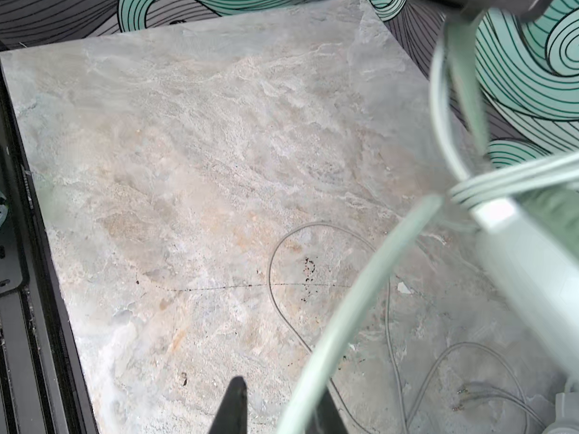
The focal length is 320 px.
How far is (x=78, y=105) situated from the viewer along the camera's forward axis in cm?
45.7

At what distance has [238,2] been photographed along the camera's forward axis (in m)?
0.66

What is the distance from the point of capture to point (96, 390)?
13.03 inches

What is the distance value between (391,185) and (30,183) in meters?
0.52

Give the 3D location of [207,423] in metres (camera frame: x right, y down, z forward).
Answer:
(-0.088, 0.208, 0.344)

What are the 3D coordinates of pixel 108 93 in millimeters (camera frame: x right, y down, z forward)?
(-278, -178, 477)

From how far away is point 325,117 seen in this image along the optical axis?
56.3 centimetres

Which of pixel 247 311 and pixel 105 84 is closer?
pixel 247 311

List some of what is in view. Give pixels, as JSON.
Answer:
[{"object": "mint cable", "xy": [355, 315]}]

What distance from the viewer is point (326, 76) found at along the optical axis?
60.7 cm

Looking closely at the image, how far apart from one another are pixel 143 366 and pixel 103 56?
1.479 feet

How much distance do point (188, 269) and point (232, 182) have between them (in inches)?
5.34

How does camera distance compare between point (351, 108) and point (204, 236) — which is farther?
point (351, 108)

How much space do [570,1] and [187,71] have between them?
584 mm

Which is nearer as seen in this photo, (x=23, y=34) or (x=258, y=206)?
(x=258, y=206)

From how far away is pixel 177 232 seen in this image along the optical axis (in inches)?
16.46

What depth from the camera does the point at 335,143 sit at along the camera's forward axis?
544 mm

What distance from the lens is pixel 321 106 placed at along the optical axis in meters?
0.57
